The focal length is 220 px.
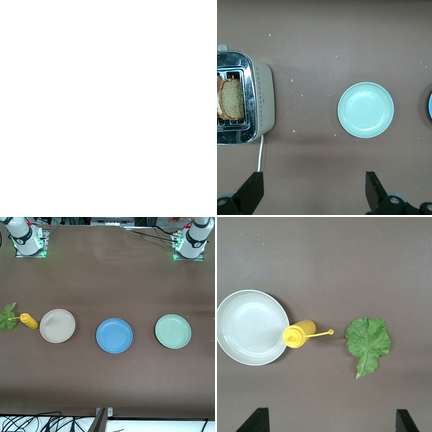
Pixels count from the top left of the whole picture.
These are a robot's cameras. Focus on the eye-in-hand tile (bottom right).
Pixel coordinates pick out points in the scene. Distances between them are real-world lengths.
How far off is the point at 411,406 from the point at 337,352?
264 mm

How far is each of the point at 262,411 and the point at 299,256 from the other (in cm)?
48.5

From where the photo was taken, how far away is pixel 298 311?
1.931 ft

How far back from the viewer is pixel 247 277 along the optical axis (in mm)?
594

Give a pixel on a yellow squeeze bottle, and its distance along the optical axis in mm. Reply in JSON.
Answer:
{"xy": [298, 334], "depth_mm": 437}

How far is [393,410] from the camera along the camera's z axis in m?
0.591

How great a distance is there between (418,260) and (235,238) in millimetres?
466

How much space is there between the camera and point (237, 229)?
581 mm

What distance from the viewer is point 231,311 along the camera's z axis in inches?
23.66

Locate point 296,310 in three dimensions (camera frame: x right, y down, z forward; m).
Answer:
(-0.073, -0.036, 0.589)

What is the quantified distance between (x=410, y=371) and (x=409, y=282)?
0.241 metres

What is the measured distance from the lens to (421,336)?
0.555m

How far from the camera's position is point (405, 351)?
1.857 ft

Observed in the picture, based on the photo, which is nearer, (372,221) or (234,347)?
(372,221)

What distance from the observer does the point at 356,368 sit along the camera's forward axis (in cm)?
59.0

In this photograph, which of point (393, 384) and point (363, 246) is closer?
point (363, 246)

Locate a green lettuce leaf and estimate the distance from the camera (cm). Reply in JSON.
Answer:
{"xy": [368, 340], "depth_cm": 56.0}

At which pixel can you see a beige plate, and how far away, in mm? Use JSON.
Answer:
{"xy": [246, 326], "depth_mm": 606}

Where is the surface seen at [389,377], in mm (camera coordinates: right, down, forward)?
(180, 147, 581)

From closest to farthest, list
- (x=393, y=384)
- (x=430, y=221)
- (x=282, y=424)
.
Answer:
(x=430, y=221) → (x=393, y=384) → (x=282, y=424)
